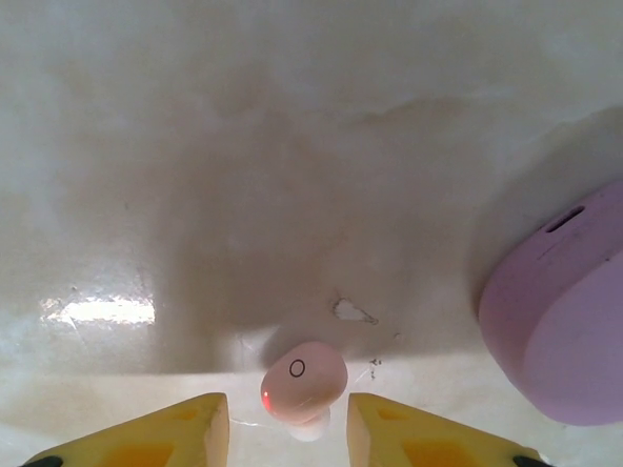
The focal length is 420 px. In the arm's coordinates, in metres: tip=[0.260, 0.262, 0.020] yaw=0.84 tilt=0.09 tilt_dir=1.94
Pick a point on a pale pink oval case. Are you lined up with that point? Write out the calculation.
Pale pink oval case: pixel (551, 302)
Going straight down, the gripper lands at: (288, 408)
Offset right in the image ≈ 0.049 m
Offset up in the image ≈ 0.031 m
Image right, in the arm's axes = (cos(yaw), sin(yaw)) = (cos(0.84), sin(0.84)) = (0.667, 0.745)
Image up, in the arm's axes = (-sin(yaw), cos(yaw)) = (-0.745, 0.667)
Move = offset right × image right + offset up × image up = 0.049 × (0.667, 0.745) + 0.031 × (-0.745, 0.667) = (0.010, 0.057) m
New position = tip + move = (0.260, 0.262) + (0.010, 0.057) = (0.270, 0.319) m
Distance to move = √(0.010² + 0.057²) = 0.058 m
Lined up (within 0.02 m)? 0.058 ≥ 0.02, so no
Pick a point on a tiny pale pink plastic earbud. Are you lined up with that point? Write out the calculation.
Tiny pale pink plastic earbud: pixel (305, 381)
Going straight down, the gripper lands at: (288, 408)
Offset right in the image ≈ 0.004 m
Offset up in the image ≈ 0.006 m
Image right, in the arm's axes = (cos(yaw), sin(yaw)) = (cos(0.84), sin(0.84)) = (0.667, 0.745)
Image up, in the arm's axes = (-sin(yaw), cos(yaw)) = (-0.745, 0.667)
Move = offset right × image right + offset up × image up = 0.004 × (0.667, 0.745) + 0.006 × (-0.745, 0.667) = (-0.002, 0.007) m
New position = tip + move = (0.260, 0.262) + (-0.002, 0.007) = (0.258, 0.269) m
Distance to move = √((-0.002)² + 0.007²) = 0.007 m
Lined up (within 0.02 m)? 0.007 < 0.02, so yes
